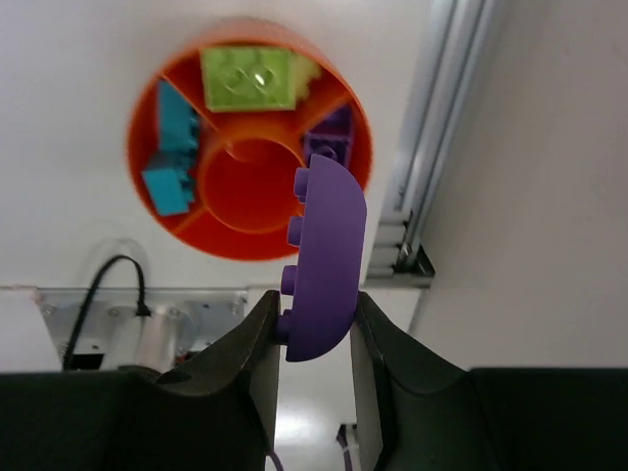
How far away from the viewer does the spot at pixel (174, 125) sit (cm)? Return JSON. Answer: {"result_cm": 25.1}
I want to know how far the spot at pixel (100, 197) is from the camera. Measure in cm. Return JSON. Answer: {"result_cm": 34.7}
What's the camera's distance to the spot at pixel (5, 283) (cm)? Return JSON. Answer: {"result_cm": 38.6}
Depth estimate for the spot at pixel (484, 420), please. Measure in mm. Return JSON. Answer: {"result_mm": 33}
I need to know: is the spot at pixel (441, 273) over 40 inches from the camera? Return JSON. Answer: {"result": false}
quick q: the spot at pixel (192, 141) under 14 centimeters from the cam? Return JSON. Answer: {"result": false}
